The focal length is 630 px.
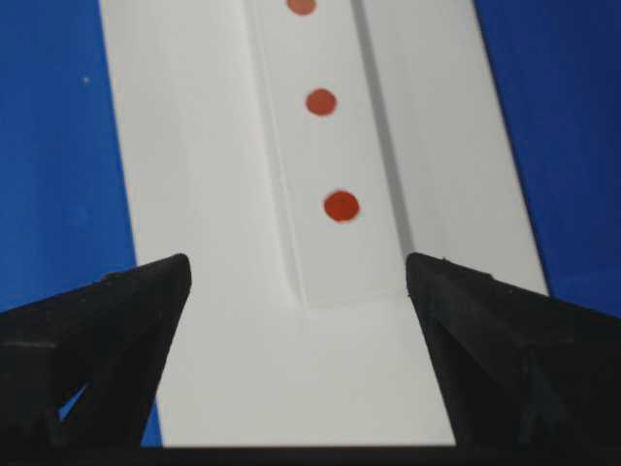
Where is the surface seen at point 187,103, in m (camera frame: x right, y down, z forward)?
(-0.067, -0.078, 0.354)

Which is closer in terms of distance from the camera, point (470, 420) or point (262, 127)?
point (470, 420)

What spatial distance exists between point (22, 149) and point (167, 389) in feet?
0.488

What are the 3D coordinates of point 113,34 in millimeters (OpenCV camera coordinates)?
(-109, -117, 356)

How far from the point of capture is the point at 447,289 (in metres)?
0.125

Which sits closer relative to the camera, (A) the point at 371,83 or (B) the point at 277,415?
(B) the point at 277,415

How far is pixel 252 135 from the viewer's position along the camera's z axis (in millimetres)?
355

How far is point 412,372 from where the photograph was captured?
1.120 ft

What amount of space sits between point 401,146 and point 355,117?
0.034m

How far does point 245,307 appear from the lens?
0.336 m

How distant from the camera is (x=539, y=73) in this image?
0.396m

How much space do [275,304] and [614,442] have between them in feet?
0.904

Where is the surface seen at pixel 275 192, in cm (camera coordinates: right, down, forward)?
(-1.7, -2.7, 35.0)

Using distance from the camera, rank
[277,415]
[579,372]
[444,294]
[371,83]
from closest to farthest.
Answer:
[579,372] → [444,294] → [277,415] → [371,83]

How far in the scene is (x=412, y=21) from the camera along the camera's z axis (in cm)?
38.6

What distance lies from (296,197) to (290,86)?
0.209 feet

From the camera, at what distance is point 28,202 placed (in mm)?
331

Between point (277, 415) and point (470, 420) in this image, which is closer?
point (470, 420)

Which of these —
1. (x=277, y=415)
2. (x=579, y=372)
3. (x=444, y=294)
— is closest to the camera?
(x=579, y=372)

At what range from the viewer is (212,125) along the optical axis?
35.3 cm

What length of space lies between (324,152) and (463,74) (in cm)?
10.7

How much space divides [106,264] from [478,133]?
22.7cm

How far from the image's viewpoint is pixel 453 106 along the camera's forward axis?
1.242 ft
